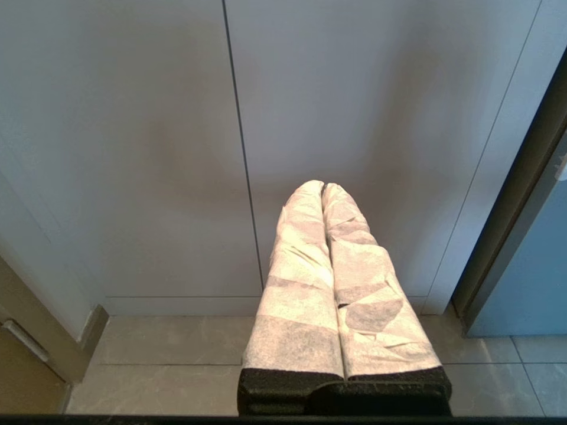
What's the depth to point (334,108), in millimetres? 668 mm
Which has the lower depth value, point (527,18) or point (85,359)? Point (527,18)
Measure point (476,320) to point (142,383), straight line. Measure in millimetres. 887 mm
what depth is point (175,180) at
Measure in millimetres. 778 mm
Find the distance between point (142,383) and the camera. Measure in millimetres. 1007 mm
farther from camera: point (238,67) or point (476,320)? Point (476,320)
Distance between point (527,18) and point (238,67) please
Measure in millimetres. 435 mm
